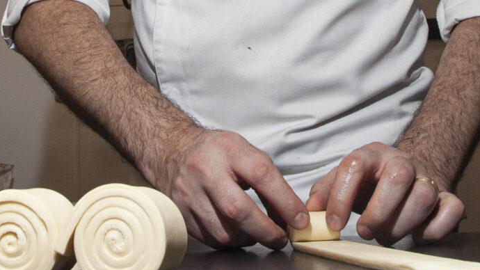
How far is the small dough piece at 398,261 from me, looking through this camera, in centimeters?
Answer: Its depth is about 74.5 centimeters.
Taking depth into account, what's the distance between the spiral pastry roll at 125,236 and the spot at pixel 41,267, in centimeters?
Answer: The distance is about 8.1 centimeters.
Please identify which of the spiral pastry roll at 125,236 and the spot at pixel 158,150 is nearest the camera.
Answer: The spiral pastry roll at 125,236, it seems.
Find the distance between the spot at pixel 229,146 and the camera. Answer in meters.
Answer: Roughly 0.942 meters from the viewpoint.
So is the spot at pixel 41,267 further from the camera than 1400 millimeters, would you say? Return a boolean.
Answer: False
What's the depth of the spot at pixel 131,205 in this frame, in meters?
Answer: Estimated at 0.694 meters.
